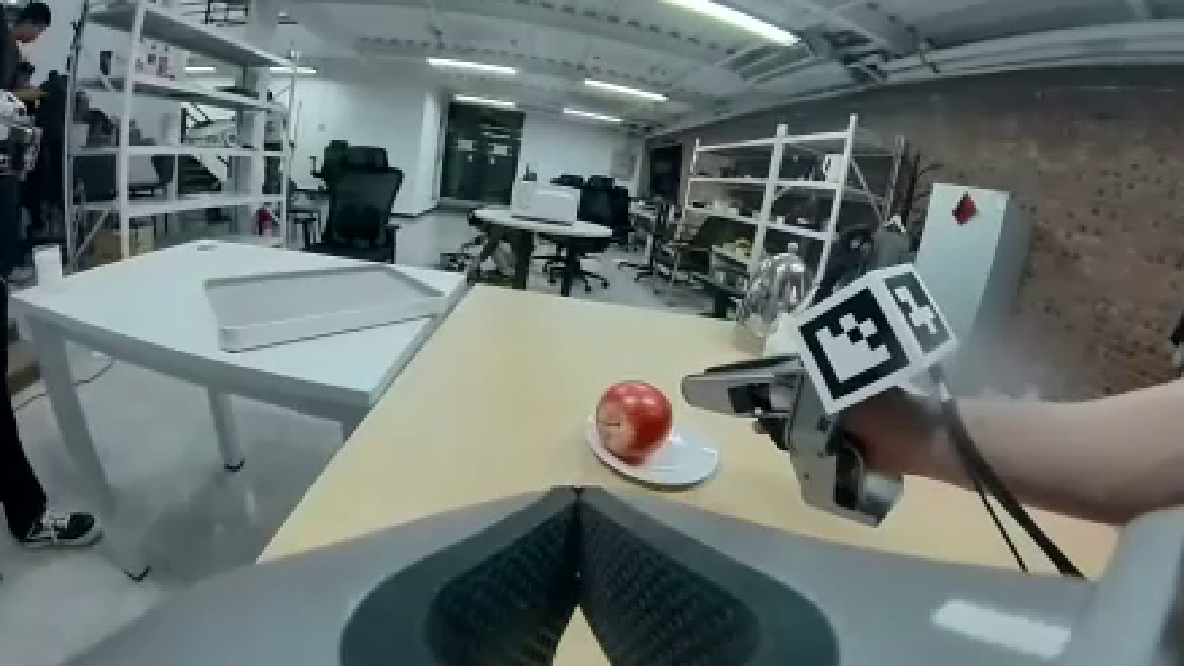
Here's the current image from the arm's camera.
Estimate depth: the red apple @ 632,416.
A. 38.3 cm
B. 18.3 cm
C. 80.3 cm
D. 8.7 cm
A.
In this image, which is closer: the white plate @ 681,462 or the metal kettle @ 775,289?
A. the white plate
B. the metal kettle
A.
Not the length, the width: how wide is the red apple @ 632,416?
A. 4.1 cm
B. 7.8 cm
B.
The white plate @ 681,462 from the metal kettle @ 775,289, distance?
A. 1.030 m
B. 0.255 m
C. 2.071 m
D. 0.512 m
D.
